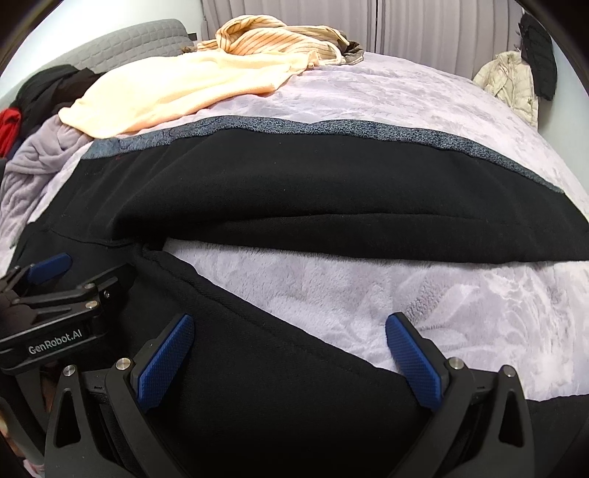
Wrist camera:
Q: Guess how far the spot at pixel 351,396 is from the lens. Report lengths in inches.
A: Approx. 2.8 inches
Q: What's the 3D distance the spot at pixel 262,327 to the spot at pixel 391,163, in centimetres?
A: Approx. 14.3 centimetres
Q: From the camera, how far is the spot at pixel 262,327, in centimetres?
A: Approx. 9.5 centimetres
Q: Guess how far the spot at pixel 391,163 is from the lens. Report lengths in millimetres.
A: Approx. 147 millimetres
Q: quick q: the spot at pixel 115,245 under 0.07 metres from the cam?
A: No
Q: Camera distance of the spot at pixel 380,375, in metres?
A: Approx. 0.076 metres
